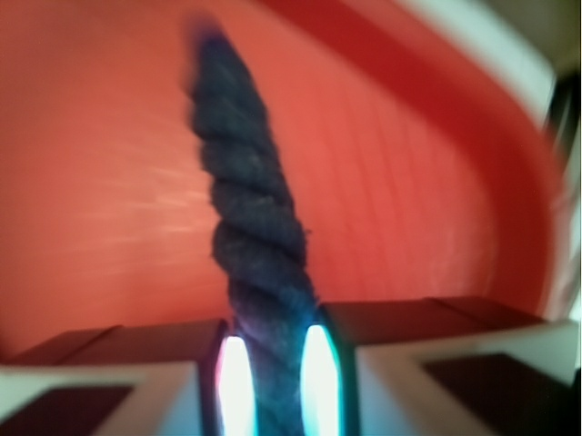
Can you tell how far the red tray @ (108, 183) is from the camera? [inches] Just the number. 3.5
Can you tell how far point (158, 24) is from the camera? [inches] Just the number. 3.7
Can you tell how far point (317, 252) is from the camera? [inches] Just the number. 3.7
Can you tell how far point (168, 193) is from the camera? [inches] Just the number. 3.6
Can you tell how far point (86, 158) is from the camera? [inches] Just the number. 3.5
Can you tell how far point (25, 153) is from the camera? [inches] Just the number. 3.5
